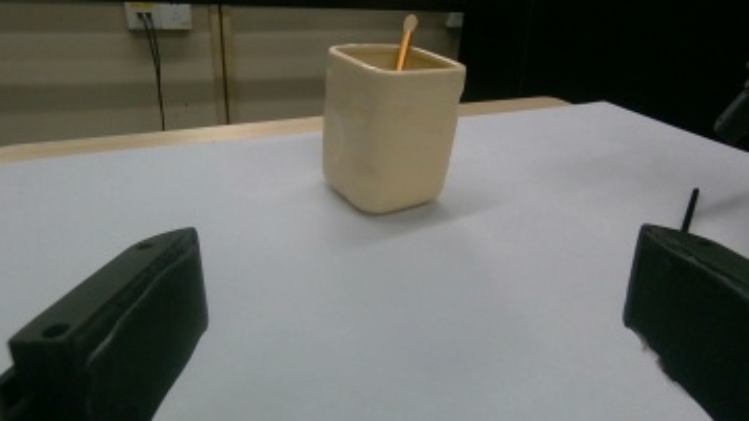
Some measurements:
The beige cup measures 9.6 centimetres across.
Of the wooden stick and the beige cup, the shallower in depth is the beige cup.
